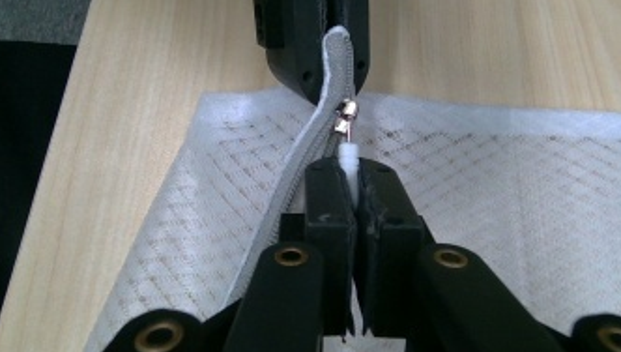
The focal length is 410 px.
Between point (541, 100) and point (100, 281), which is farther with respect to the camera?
point (541, 100)

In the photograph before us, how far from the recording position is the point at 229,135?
0.160 meters

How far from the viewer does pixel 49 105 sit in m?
0.203

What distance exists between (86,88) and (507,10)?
0.624ft

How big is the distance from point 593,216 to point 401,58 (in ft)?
0.325

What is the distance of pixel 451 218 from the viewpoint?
155mm

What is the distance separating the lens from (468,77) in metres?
0.176

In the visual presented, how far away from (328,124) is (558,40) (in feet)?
0.495

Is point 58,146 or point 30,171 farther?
point 30,171

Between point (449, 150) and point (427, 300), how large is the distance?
0.110 m

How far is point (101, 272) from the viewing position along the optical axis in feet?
0.472

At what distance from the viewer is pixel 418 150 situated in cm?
16.2

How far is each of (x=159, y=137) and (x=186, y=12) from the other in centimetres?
6.0

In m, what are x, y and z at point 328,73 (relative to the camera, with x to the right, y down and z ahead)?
(0.004, -0.024, 0.096)

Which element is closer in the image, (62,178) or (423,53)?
(62,178)

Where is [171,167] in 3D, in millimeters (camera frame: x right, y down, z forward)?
(-54, -3, 156)

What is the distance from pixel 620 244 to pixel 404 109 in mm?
96

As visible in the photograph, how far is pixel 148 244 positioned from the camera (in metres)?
0.147

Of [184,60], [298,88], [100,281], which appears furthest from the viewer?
[184,60]

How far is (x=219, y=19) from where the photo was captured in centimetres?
17.7

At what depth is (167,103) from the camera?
0.536 feet

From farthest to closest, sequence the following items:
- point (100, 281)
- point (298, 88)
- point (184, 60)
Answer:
point (184, 60) → point (100, 281) → point (298, 88)

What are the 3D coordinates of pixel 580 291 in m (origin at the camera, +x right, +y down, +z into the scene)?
(0.099, 0.042, 0.151)
